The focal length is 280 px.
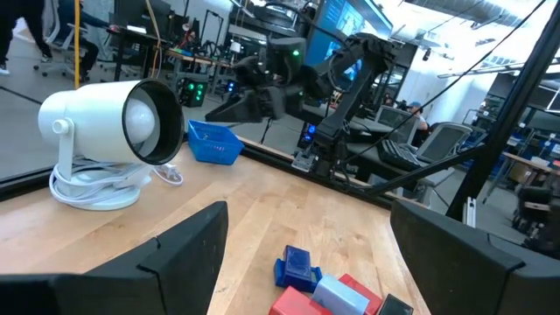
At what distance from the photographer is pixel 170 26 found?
3700 mm

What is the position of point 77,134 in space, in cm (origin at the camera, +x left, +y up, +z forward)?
(24.0, 3.1, 32.9)

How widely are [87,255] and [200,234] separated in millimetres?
298

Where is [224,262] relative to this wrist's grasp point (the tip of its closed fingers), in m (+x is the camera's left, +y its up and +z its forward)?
(0.083, -0.110, 0.250)

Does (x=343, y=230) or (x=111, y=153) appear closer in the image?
(x=111, y=153)

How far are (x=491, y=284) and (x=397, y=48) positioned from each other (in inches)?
28.83

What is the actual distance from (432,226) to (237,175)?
1.888ft

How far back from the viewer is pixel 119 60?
11.195 feet

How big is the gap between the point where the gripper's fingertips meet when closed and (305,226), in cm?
41.9

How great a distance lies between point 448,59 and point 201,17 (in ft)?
11.916

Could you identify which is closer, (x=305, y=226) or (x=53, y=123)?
(x=53, y=123)

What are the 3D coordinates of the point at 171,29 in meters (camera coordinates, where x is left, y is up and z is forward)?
(1.466, 1.735, 3.718)

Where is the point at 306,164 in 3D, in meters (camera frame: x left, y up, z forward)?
(-0.069, -0.012, 0.798)

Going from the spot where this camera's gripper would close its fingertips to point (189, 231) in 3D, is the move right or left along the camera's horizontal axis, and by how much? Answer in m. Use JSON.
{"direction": "left", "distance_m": 0.036}

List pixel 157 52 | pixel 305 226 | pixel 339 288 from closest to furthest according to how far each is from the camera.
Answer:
pixel 339 288 < pixel 305 226 < pixel 157 52

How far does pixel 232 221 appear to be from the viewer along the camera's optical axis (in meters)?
0.455

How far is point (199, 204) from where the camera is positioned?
473mm

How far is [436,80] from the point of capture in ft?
13.674

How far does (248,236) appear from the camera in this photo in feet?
1.406

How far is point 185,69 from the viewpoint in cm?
423.7

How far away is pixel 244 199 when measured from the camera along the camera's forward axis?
0.538 metres

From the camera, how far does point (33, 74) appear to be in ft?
11.558

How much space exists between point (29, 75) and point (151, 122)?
4.350m

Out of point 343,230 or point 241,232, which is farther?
point 343,230

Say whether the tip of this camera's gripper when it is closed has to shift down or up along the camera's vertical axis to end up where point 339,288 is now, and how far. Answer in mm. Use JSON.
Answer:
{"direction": "down", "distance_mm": 122}

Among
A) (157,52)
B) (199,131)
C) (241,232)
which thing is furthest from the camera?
(157,52)

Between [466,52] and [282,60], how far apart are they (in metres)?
4.578
